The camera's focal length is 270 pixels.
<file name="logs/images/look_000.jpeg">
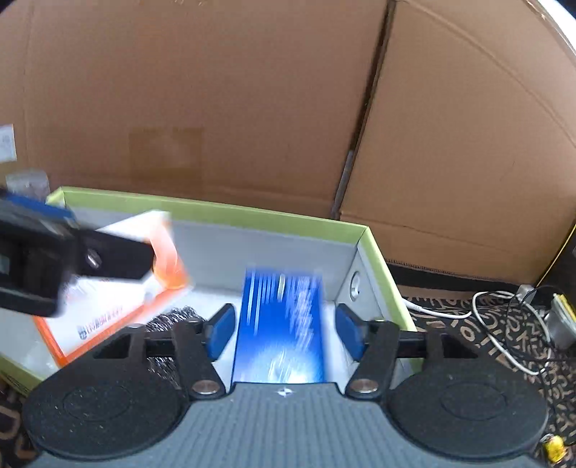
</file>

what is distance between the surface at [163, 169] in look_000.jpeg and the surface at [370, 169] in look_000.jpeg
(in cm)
18.7 cm
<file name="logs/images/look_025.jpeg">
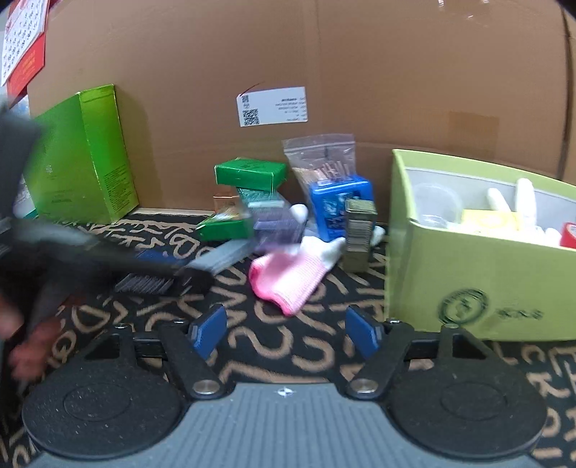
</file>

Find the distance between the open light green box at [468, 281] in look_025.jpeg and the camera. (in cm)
12.7 cm
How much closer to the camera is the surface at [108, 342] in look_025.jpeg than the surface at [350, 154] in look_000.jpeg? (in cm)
15.2 cm
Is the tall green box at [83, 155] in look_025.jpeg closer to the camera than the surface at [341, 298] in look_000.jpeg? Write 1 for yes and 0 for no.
0
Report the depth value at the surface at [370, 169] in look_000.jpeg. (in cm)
23.0 cm
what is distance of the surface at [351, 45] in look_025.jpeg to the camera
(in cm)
21.3 cm
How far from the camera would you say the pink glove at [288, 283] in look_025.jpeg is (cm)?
20.2 cm
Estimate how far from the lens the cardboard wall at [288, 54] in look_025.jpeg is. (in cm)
23.3 cm
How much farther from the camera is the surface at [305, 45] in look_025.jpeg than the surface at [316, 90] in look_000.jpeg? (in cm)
3.3 cm
